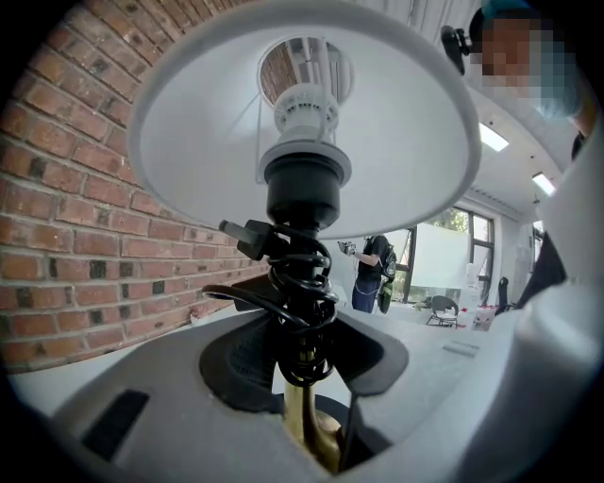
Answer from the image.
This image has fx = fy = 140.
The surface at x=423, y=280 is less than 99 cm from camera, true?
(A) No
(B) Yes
(A)
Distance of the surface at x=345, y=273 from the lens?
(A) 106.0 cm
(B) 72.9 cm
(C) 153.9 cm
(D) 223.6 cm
(D)
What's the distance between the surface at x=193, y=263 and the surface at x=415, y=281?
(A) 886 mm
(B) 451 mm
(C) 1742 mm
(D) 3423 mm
(D)
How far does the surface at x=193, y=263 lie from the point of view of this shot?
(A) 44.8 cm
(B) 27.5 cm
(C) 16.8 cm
(A)
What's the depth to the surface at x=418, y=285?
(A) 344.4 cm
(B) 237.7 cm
(B)
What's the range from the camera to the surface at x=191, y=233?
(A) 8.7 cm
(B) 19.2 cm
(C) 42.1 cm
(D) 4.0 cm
(C)
